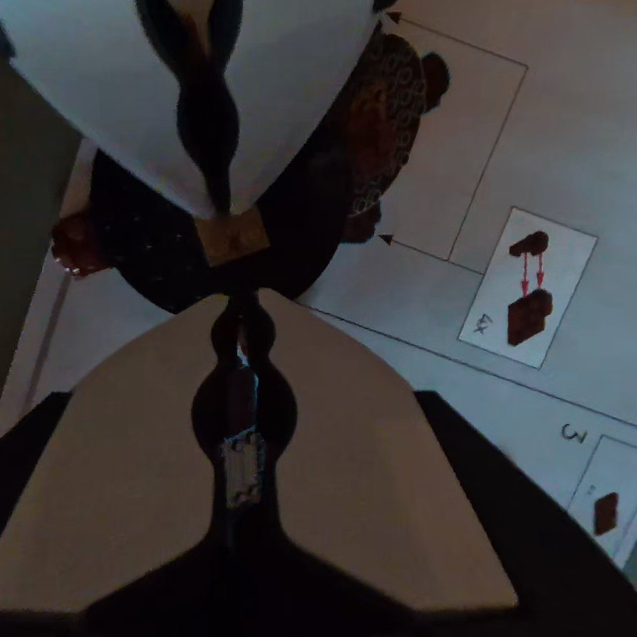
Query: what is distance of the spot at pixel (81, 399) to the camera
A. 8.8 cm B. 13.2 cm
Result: A.
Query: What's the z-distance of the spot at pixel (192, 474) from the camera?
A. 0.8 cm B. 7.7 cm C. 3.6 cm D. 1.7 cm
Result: B.
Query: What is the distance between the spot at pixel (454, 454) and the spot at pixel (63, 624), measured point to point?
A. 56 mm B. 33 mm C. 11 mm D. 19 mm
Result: A.
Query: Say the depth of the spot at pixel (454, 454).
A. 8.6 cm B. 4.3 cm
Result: A.
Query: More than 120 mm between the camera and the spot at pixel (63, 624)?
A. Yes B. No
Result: B.
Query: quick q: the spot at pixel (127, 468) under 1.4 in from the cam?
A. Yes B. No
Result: B.
